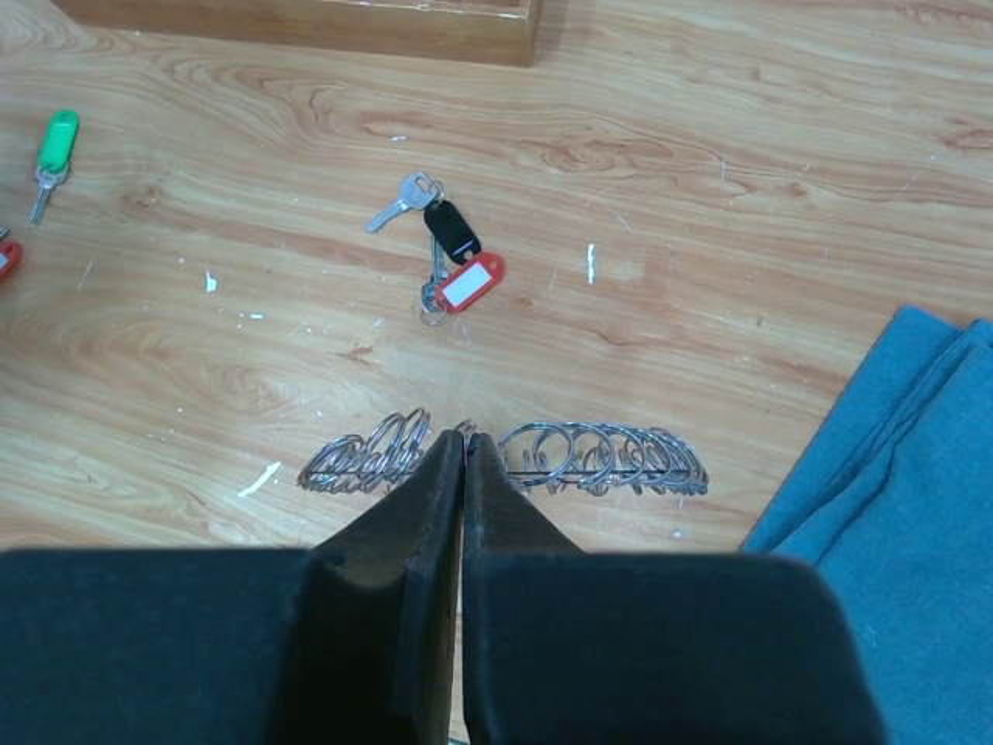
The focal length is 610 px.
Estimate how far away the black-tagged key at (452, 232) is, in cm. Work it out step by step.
Actual size ≈ 4.2 cm
Edges: (433, 205), (470, 257)
Apparent size = √((470 - 433)² + (257 - 205)²) = 64 px
Depth = focal length · actual size / apparent size = 610 · 4.2 / 64 = 40.0 cm
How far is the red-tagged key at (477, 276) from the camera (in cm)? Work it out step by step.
Actual size ≈ 4.7 cm
Edges: (443, 305), (500, 258)
Apparent size = √((500 - 443)² + (305 - 258)²) = 74 px
Depth = focal length · actual size / apparent size = 610 · 4.7 / 74 = 38.7 cm
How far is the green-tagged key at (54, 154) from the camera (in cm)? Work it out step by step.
Actual size ≈ 7.5 cm
Edges: (44, 209), (64, 110)
Apparent size = √((64 - 44)² + (209 - 110)²) = 101 px
Depth = focal length · actual size / apparent size = 610 · 7.5 / 101 = 45.3 cm
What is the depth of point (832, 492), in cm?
33.6
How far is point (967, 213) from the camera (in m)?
0.361
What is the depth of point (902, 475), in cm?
32.5
